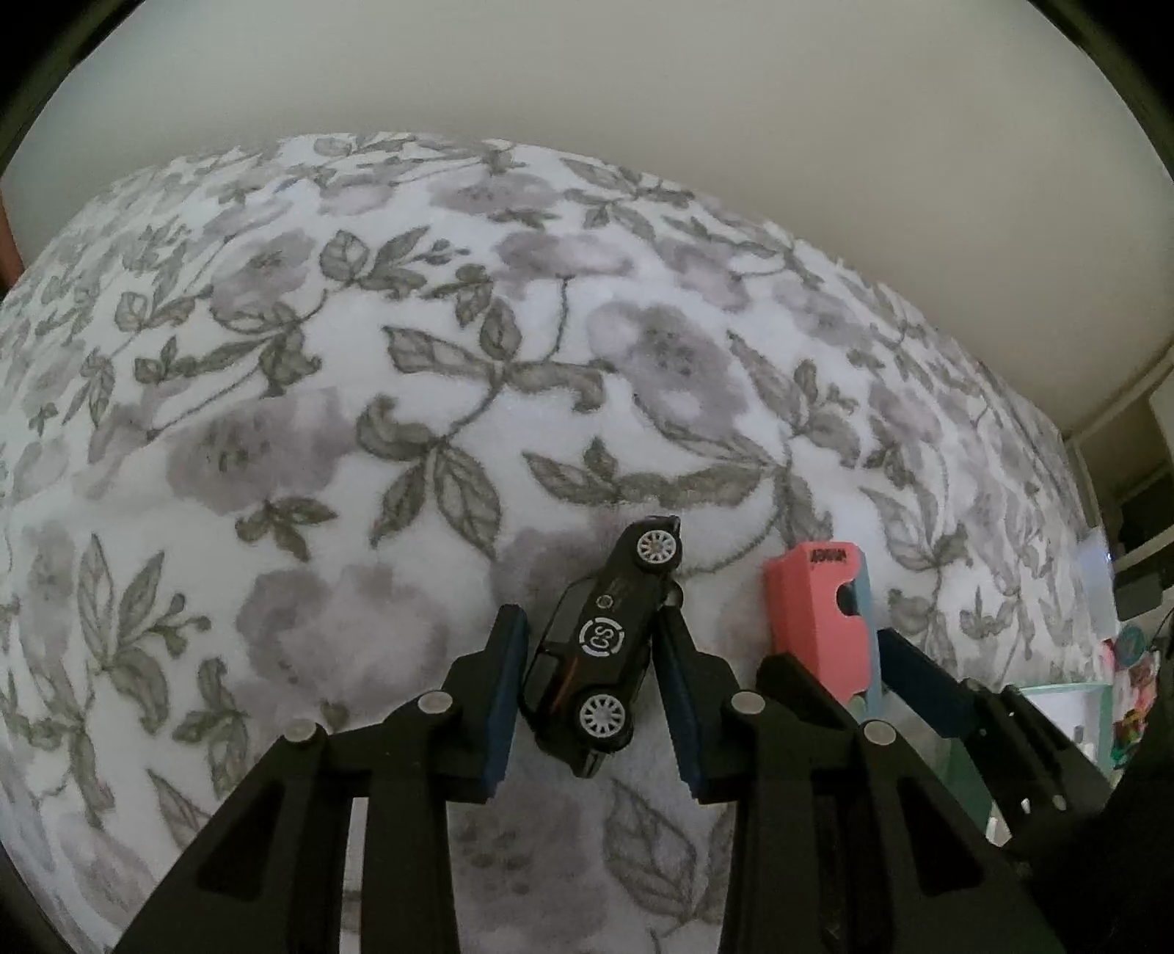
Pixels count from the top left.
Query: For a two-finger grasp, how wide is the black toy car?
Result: 2.7 cm
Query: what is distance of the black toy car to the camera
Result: 10.1 cm
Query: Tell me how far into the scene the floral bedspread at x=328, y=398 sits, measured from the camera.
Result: 13.5 cm
